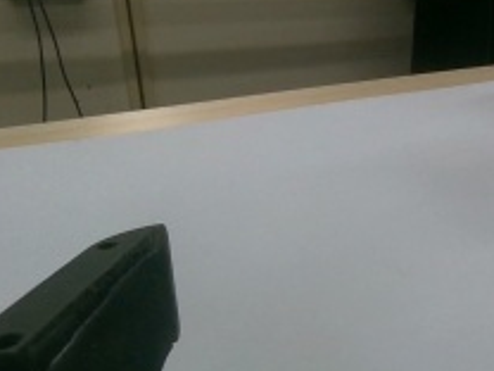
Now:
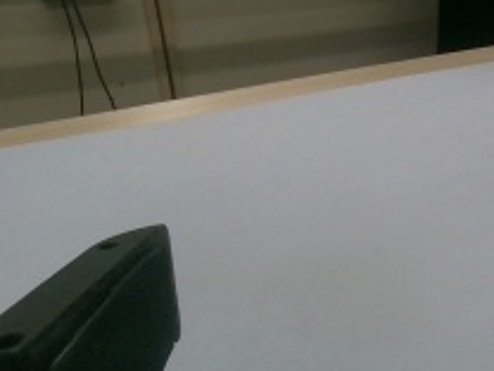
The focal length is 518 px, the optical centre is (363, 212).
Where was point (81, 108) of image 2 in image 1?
[44, 111]
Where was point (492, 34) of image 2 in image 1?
[465, 55]
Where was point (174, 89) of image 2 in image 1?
[144, 94]
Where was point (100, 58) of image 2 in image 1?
[66, 59]
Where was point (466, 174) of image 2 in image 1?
[419, 202]
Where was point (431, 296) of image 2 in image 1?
[370, 331]
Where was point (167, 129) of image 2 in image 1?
[116, 143]
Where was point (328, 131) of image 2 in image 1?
[284, 152]
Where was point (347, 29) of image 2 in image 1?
[323, 42]
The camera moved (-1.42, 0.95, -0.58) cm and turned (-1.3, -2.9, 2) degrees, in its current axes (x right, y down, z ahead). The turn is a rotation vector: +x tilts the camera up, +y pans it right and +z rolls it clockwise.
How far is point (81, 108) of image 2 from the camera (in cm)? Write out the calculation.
Match in image 1: (44, 111)
Lens distortion: small
Without the rotation = (44, 111) rotated by (1.3, 2.9, -2) degrees = (74, 112)
Disparity in x = 74 − 81 = -7 px, too small to triangulate
Estimated depth ≈ 135.2 cm
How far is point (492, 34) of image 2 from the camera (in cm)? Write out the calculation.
Match in image 1: (465, 55)
Lens distortion: small
Without the rotation = (465, 55) rotated by (1.3, 2.9, -2) degrees = (487, 36)
Disparity in x = 487 − 492 = -5 px, too small to triangulate
Estimated depth ≈ 145.9 cm
